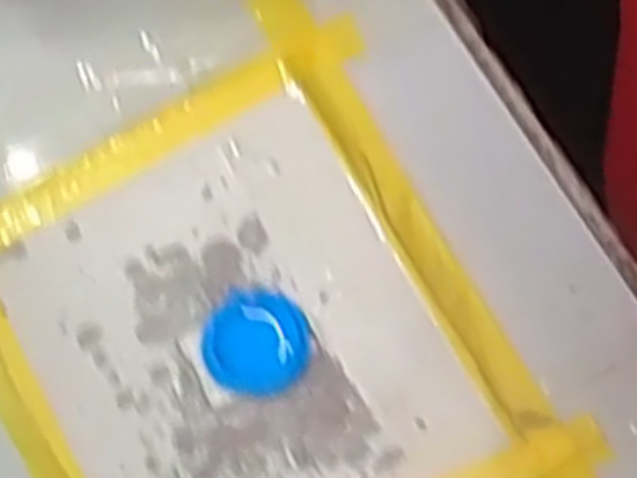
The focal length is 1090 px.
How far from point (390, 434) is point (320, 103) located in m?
0.099

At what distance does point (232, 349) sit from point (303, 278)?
2.9 cm

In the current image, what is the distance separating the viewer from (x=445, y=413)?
0.964 feet

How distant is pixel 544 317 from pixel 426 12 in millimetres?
99

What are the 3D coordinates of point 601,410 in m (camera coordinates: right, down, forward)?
(0.076, 0.046, 0.292)

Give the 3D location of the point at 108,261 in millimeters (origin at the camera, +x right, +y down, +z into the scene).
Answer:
(-61, 7, 315)

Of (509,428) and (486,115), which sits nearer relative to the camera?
(509,428)

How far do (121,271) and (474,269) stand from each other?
0.332 ft

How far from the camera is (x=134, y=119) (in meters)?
0.331

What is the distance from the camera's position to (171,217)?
31.8cm

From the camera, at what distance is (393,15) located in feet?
1.090

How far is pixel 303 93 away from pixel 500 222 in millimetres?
69

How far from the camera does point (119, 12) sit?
34.1 cm

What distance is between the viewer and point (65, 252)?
0.317 m

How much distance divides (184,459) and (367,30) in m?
0.137

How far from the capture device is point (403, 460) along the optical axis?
0.290 meters

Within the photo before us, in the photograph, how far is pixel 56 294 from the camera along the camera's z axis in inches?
12.33

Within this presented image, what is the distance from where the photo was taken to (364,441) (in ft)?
0.963

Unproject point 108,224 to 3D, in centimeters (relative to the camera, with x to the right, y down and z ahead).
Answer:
(-6.2, -0.4, 31.8)
